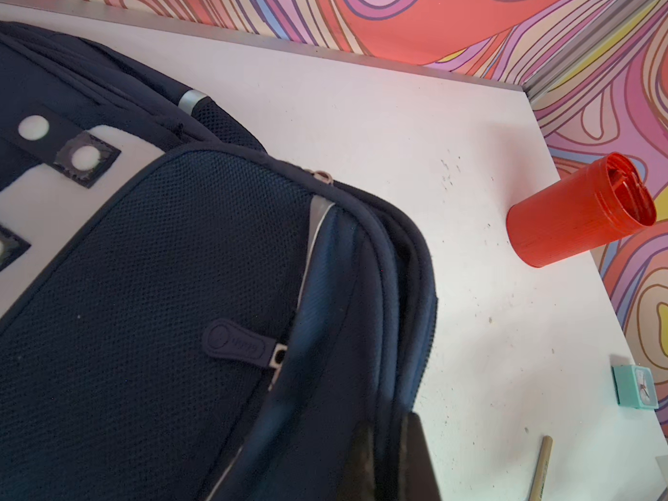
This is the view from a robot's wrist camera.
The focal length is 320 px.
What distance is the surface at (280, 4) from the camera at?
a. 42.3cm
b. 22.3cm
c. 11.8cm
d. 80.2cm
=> a. 42.3cm
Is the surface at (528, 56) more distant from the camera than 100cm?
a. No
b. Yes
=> a. No
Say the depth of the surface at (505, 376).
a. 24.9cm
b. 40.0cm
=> b. 40.0cm
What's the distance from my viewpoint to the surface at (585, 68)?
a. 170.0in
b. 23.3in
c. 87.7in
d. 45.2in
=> b. 23.3in
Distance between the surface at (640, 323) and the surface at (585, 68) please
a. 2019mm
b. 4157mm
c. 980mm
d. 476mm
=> d. 476mm
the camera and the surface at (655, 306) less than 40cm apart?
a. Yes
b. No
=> b. No
